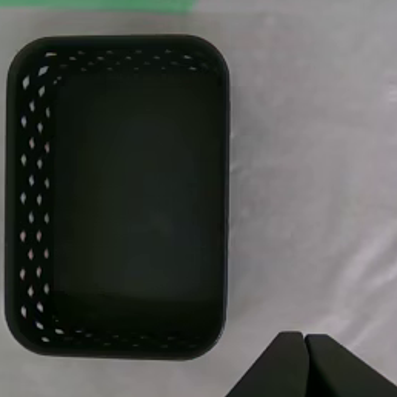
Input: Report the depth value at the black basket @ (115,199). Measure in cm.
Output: Its depth is about 42.9 cm.
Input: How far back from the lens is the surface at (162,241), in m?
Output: The surface at (162,241) sits about 0.422 m away.
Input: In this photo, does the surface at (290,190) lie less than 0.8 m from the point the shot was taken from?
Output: Yes
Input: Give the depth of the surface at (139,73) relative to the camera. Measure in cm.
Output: I'd estimate 42.6 cm.
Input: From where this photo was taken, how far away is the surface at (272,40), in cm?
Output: Around 41.5 cm.
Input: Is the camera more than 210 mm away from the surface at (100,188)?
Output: Yes
